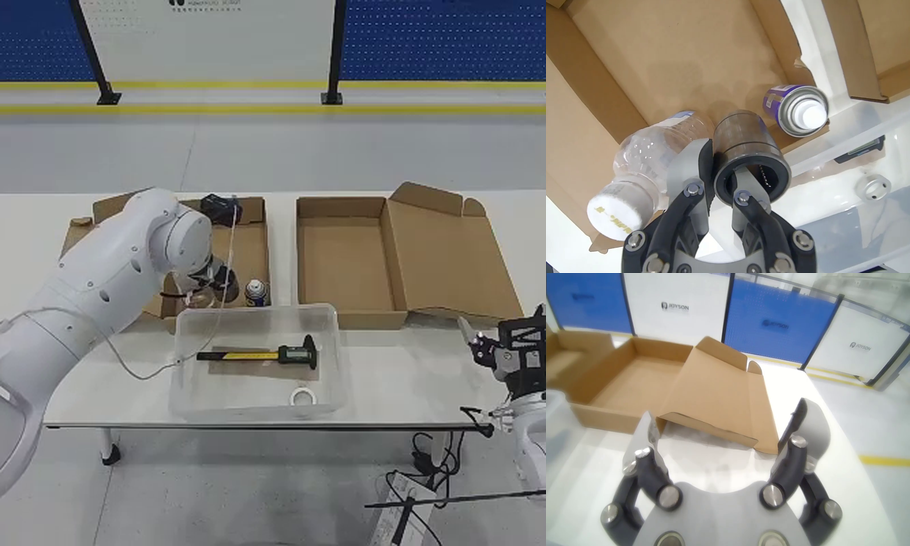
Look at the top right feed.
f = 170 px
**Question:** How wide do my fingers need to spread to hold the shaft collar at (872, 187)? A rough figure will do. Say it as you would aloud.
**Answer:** fifty-four millimetres

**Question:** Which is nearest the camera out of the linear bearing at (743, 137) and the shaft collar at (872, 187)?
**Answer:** the linear bearing

